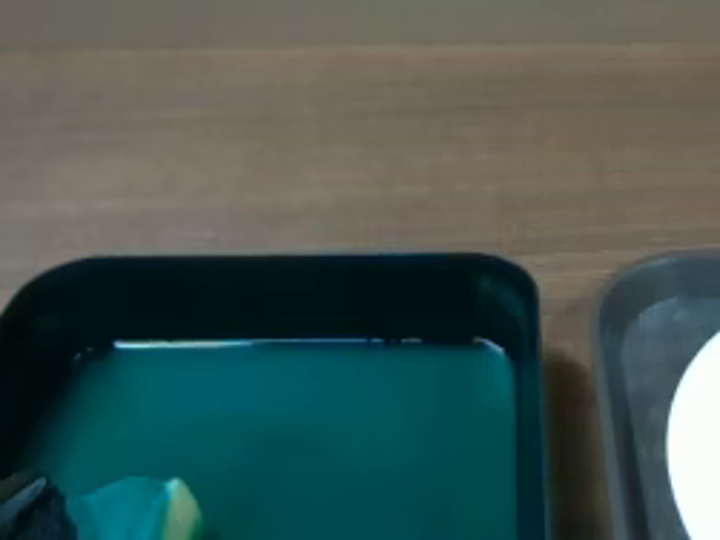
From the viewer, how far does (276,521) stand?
0.31 meters

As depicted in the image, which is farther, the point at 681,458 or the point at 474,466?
the point at 474,466

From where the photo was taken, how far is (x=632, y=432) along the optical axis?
12.57 inches

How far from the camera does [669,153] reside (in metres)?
0.47

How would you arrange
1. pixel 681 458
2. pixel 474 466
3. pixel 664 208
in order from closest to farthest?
pixel 681 458, pixel 474 466, pixel 664 208

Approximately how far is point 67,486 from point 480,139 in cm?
26.9

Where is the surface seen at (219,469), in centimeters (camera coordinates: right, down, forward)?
(-4.4, 6.5, 33.0)

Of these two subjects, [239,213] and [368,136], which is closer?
[239,213]

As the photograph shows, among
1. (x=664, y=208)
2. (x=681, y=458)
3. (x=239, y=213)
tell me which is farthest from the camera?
(x=239, y=213)

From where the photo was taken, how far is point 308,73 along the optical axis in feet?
1.91

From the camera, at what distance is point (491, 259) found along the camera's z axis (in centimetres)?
34.1

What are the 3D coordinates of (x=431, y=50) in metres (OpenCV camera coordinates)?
(0.047, -0.142, 0.597)

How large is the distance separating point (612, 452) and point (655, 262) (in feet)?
0.34

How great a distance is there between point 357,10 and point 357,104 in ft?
0.29

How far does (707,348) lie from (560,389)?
5.7 centimetres

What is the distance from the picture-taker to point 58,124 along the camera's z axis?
1.818 ft

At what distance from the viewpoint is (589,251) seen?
410 millimetres

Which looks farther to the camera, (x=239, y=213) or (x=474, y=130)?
(x=474, y=130)

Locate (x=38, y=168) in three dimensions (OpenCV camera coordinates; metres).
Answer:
(-0.162, -0.054, 0.516)

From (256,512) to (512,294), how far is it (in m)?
0.11

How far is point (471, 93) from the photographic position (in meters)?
0.54

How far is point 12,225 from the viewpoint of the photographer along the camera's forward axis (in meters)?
0.47

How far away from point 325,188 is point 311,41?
179 mm
